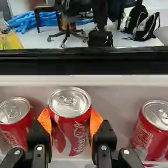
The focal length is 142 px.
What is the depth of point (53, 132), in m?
0.191
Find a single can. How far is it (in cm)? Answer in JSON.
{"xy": [13, 121], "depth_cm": 19.6}
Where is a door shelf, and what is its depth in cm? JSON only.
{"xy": [118, 92], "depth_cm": 20.7}
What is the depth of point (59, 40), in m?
2.409
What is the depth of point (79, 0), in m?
1.938
